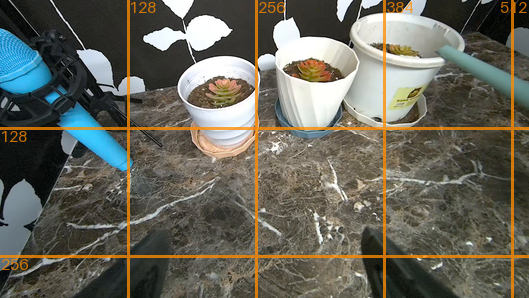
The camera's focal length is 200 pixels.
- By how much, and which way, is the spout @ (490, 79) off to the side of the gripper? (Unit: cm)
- 27.4 cm to the right
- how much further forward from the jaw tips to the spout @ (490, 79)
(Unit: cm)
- 17.3 cm
